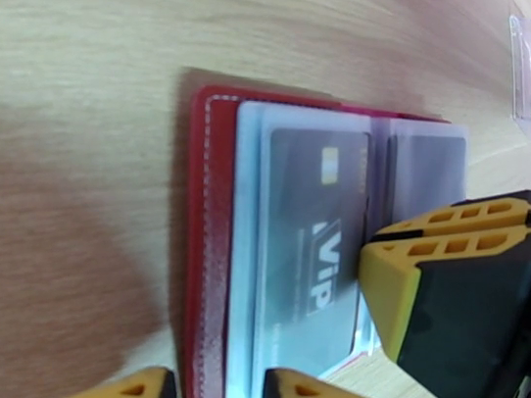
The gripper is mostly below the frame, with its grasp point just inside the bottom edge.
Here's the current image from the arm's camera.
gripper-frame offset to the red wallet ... Left: 0.1 centimetres / up: 5.6 centimetres / forward: 4.0 centimetres
